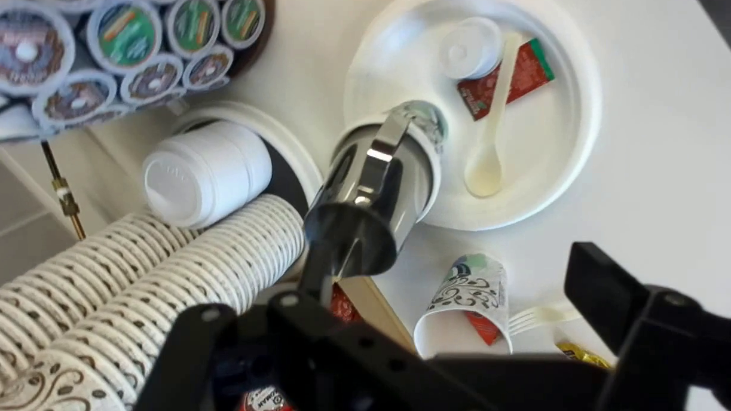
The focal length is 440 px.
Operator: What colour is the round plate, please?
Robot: White
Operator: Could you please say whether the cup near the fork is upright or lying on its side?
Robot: The cup is lying on its side.
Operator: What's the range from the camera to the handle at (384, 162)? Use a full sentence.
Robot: The distance between the lens and the handle at (384, 162) is 25cm.
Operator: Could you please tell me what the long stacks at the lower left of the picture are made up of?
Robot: Patterned paper cups
